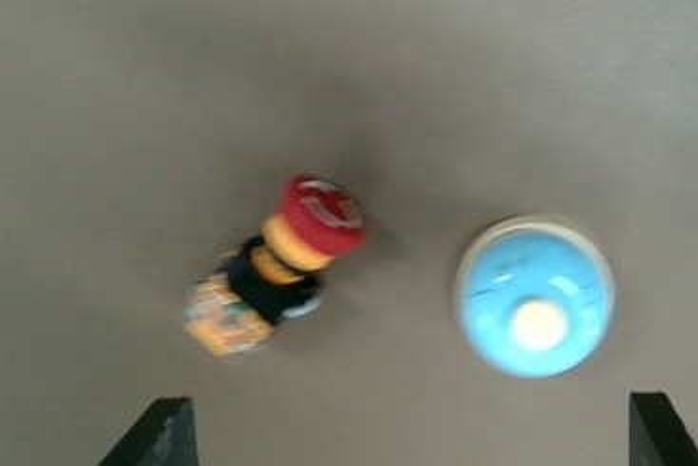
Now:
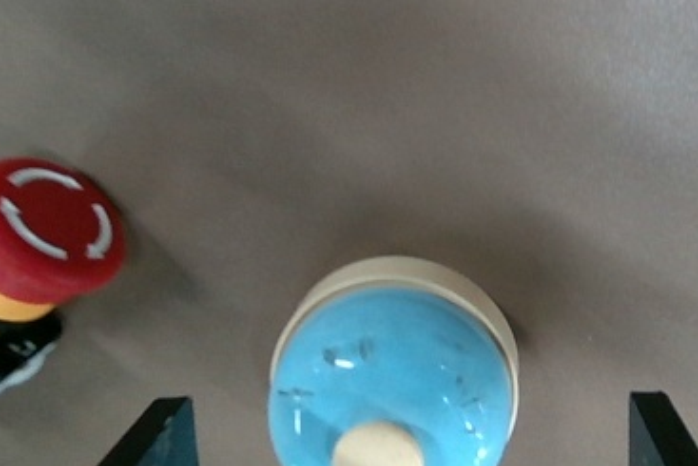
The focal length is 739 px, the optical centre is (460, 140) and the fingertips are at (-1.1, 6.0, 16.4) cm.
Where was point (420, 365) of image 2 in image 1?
[554, 270]
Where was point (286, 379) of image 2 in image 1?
[474, 287]
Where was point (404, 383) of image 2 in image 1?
[546, 279]
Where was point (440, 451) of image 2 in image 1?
[573, 316]
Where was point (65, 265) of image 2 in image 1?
[339, 232]
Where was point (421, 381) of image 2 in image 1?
[555, 279]
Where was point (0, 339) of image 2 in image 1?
[300, 284]
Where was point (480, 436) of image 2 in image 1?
[595, 309]
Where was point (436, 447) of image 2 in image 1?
[571, 314]
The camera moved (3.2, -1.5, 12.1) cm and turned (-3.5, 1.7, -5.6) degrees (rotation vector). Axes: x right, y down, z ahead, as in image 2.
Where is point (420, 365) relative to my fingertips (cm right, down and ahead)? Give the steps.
Match in image 1: (554, 270)
Lens distortion: small
Without the rotation = (554, 270) rotated by (3.5, -1.7, 5.6) degrees = (520, 231)
Parallax in y = 231 − 365 = -134 px
Pixels from centre = 231 − 140 = 91 px
Depth = (focal length × move down − pixels from centre × move ahead) / parallax = (739 × (-1.5) − 91 × 12.1) / (-134) = (-1108.5 − 1101.1) / (-134) = -2209.6 / (-134) = 16.5 cm
Right of the camera = (x − centre x) × depth / focal length = (420 − 460) × 16.5 / 739 = -0.9 cm
Down from the camera = (y − centre y) × depth / focal length = (365 − 140) × 16.5 / 739 = 5.0 cm
Offset = (right, down, depth) − fingertips = (-0.9, 5.0, 16.5) − (-1.1, 6.0, 16.4) = (0.2, -1.0, 0.1) cm
Is that point where the fingertips would close? yes
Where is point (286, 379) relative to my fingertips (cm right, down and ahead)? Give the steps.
Match in image 1: (474, 287)
Lens distortion: small
Without the rotation = (474, 287) rotated by (3.5, -1.7, 5.6) degrees = (440, 240)
Parallax in x = 440 − 286 = 154 px
Pixels from centre = 440 − 460 = -20 px
Depth = (focal length × move right − pixels from centre × move ahead) / parallax = (739 × 3.2 − (-20) × 12.1) / 154 = (2364.8 − (-242)) / 154 = 2606.8 / 154 = 16.9 cm
Right of the camera = (x − centre x) × depth / focal length = (286 − 460) × 16.9 / 739 = -4.0 cm
Down from the camera = (y − centre y) × depth / focal length = (379 − 140) × 16.9 / 739 = 5.5 cm
Offset = (right, down, depth) − fingertips = (-4.0, 5.5, 16.9) − (-1.1, 6.0, 16.4) = (-2.9, -0.5, 0.5) cm
Is that point where the fingertips would close? maybe
